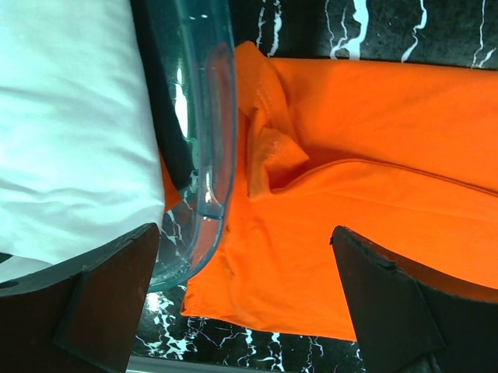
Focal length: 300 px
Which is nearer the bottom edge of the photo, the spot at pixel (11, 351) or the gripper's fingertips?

the spot at pixel (11, 351)

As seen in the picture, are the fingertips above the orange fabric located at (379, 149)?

no

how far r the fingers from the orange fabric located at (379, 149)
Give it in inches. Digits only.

5.4

